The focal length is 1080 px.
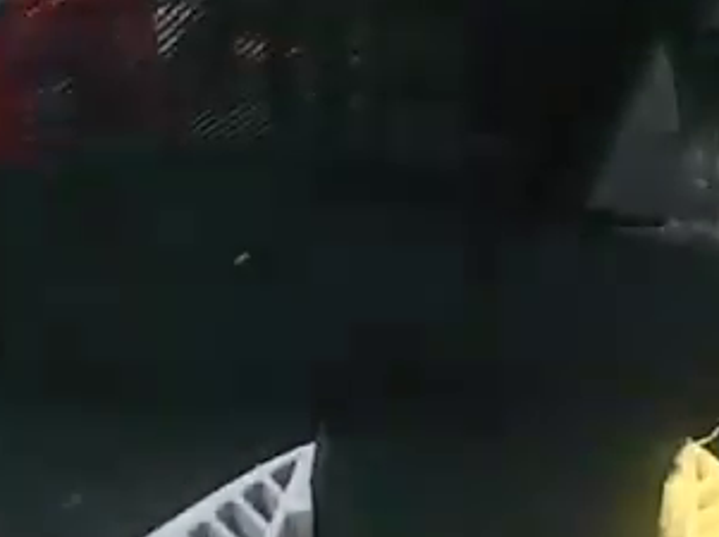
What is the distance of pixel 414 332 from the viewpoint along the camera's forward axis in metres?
0.476

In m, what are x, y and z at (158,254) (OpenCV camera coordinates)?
(-0.094, -0.007, 0.522)

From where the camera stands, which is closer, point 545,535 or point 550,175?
point 545,535

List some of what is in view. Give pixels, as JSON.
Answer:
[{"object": "red crate", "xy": [22, 22]}]

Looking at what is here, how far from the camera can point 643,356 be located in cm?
46.1

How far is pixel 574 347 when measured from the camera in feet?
1.532

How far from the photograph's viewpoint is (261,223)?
53.8cm

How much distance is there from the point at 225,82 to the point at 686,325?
25.6 centimetres

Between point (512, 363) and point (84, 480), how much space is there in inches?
7.00

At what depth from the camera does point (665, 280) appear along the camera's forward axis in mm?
498

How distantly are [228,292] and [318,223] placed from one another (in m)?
0.064

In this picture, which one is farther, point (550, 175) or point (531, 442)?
point (550, 175)

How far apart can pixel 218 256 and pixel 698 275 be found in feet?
0.743

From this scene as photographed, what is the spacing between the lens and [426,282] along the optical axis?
0.502 meters

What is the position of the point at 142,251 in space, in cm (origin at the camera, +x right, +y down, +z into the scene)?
(-10.3, -0.8, 52.4)

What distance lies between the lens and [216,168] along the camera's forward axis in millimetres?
574

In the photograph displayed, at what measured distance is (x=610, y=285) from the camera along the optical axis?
49.8 cm
